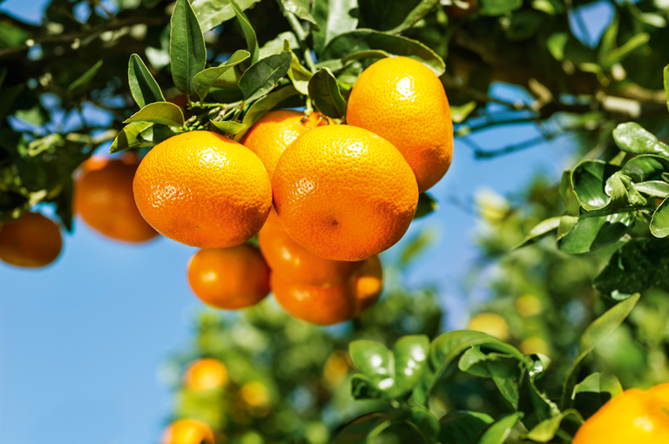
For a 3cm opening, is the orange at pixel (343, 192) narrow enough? no
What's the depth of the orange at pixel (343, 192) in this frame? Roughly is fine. 30cm
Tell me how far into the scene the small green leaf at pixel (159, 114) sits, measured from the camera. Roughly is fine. 30cm
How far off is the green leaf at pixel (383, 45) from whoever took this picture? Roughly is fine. 35cm
